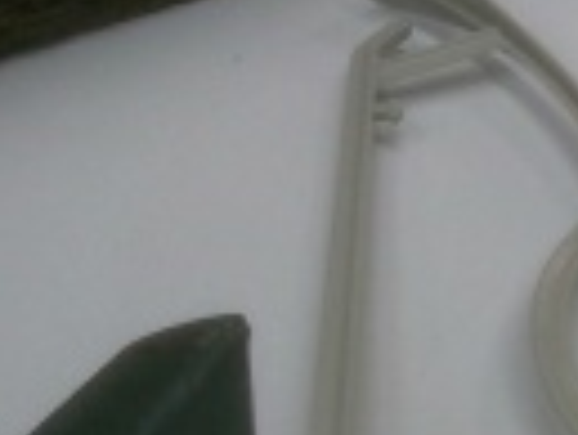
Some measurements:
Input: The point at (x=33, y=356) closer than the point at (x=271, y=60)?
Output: yes
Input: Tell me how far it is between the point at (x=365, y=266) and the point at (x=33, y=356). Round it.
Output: around 4 inches
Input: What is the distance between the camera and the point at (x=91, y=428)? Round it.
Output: around 3 inches
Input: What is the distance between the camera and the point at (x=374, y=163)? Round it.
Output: around 13 inches
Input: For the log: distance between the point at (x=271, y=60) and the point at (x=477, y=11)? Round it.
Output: around 3 inches
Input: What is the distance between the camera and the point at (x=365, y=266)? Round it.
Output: around 11 inches
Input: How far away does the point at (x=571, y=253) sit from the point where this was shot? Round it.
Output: around 11 inches
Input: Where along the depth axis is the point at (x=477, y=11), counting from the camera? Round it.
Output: around 14 inches
